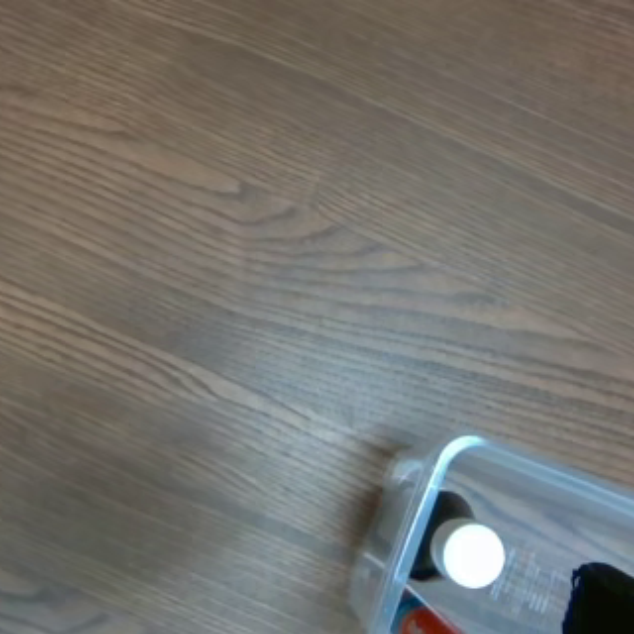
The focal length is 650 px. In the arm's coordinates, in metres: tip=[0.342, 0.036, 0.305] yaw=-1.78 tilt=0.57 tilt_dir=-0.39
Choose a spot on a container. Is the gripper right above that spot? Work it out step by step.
Container: at (415, 533)
Going straight down, the gripper lands at: (199, 463)
Gap right in the image ~ 0.106 m
Gap up in the image ~ -0.030 m
Image right, in the arm's axes = (cos(yaw), sin(yaw)) = (cos(-1.78), sin(-1.78)) = (-0.208, -0.978)
Image up, in the arm's axes = (-sin(yaw), cos(yaw)) = (0.978, -0.208)
Move = gap right * image right + gap up * image up = 0.106 * (-0.208, -0.978) + (-0.030) * (0.978, -0.208) = (-0.051, -0.097) m
New position = tip + move = (0.342, 0.036) + (-0.051, -0.097) = (0.291, -0.061) m
Distance to move = sqrt((-0.051)**2 + (-0.097)**2) = 0.110 m
Lined up (within 0.02 m)? 0.110 >= 0.02, so no
